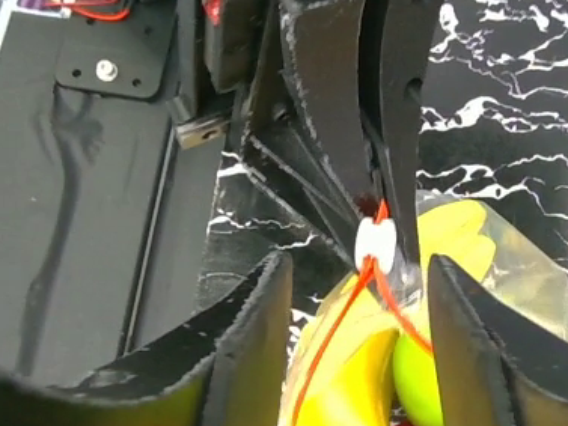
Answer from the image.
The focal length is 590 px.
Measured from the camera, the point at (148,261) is 40.2 cm away.
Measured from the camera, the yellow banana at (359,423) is 26.0 cm away.
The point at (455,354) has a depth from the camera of 9.6 cm.
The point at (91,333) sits 38.9 cm from the camera.
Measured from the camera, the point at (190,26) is 16.7 cm away.
